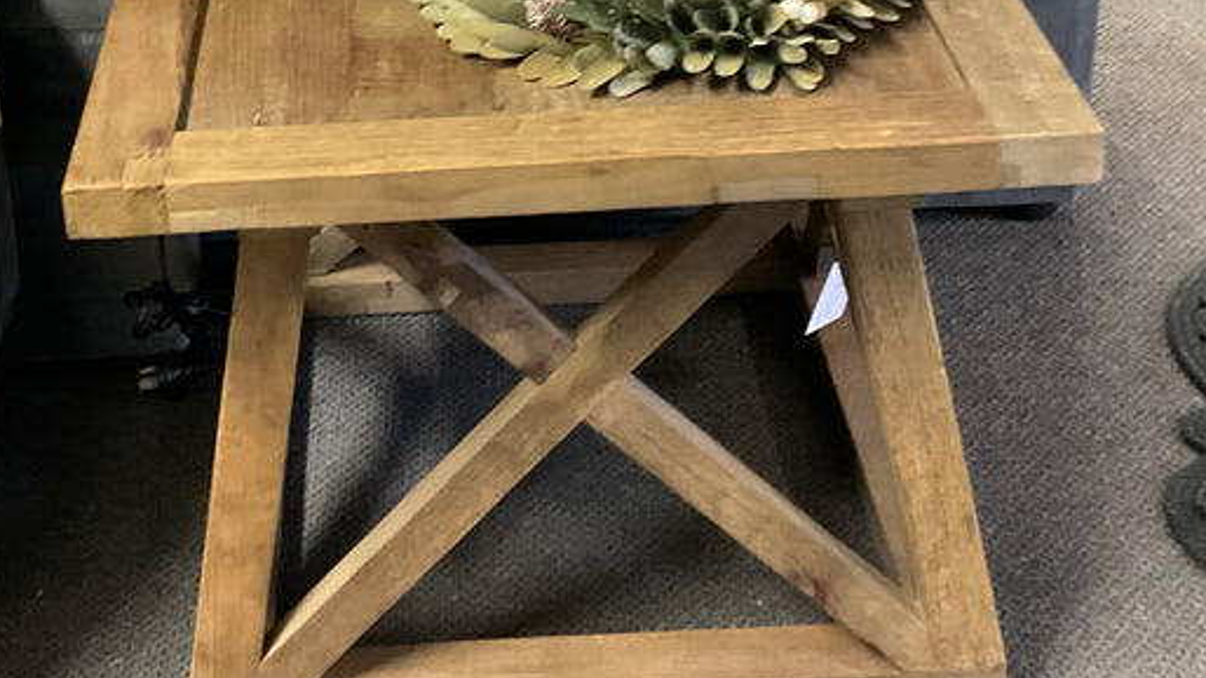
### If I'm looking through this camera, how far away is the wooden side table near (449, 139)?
Its depth is about 5.7 feet.

